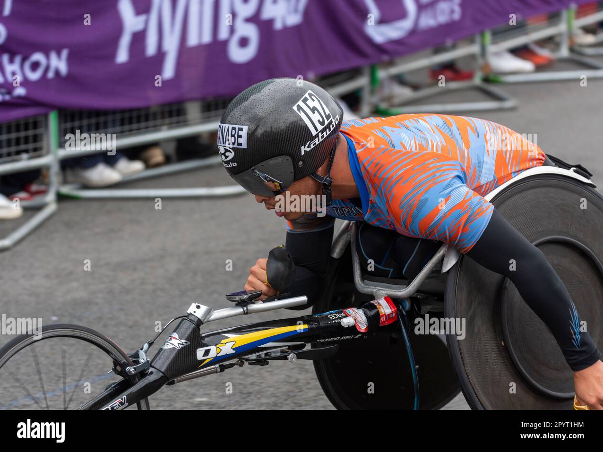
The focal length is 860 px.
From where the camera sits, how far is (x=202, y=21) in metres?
6.88

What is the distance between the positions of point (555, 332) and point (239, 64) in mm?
4986

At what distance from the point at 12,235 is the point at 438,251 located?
13.0ft

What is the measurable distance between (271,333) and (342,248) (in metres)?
0.61

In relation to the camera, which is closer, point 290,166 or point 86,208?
point 290,166

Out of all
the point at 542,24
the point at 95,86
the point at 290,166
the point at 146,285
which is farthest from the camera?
the point at 542,24

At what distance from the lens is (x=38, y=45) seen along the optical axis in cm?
608

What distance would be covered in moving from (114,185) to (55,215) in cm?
78

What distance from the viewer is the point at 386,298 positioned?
2.94 metres

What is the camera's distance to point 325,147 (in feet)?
9.00

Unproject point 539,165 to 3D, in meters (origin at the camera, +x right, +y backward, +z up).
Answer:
(0.85, -3.08, 0.22)

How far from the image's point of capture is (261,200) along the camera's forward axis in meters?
2.84

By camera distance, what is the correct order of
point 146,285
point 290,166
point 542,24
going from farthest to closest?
point 542,24, point 146,285, point 290,166

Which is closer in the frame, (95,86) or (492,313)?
(492,313)

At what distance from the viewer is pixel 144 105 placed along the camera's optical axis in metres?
6.81

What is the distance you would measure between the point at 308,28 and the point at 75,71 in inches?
92.1

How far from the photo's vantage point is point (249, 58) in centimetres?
726

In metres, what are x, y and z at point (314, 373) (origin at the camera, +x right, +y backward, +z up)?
(0.06, -4.00, -0.69)

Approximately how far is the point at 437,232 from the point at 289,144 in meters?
0.53

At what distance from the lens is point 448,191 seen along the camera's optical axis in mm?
2584

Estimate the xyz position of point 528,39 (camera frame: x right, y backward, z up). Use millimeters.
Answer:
(2908, -11058, 2396)

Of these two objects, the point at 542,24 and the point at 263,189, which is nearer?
the point at 263,189

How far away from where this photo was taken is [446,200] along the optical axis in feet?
8.46
